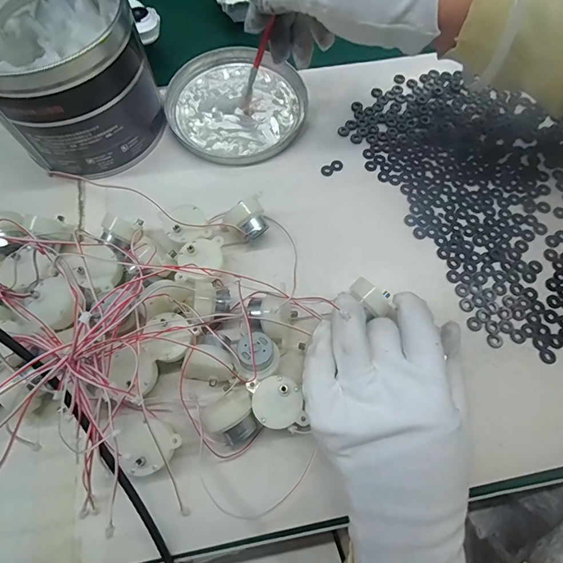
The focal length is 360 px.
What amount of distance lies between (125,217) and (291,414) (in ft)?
0.680

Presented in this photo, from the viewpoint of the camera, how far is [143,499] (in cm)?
22.3

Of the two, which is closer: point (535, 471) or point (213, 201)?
point (535, 471)

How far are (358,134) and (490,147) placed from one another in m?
0.120

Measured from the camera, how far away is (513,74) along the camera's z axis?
248 mm

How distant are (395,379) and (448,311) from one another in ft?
0.338

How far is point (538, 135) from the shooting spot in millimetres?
338

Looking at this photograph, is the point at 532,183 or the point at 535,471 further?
the point at 532,183

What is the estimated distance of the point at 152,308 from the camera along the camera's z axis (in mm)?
250

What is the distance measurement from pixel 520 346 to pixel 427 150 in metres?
0.185

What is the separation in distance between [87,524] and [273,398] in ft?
0.459

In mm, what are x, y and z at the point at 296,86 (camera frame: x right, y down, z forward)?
(14, -188, 352)

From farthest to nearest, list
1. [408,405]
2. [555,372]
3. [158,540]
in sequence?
[555,372] > [158,540] > [408,405]

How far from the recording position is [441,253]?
0.297m

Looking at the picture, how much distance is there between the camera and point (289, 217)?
12.10 inches

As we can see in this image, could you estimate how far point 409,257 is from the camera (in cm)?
29.6

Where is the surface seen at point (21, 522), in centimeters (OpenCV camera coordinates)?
(-16.1, 14.9, 22.6)

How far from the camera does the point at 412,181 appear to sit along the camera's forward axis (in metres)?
0.321

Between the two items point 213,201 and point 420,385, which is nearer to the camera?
point 420,385

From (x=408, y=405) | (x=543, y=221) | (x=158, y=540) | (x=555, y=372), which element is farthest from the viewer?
(x=543, y=221)

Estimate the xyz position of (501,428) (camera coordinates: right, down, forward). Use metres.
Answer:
(0.149, 0.100, 0.248)

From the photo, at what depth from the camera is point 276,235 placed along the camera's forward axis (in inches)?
11.92

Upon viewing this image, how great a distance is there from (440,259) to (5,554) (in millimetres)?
354
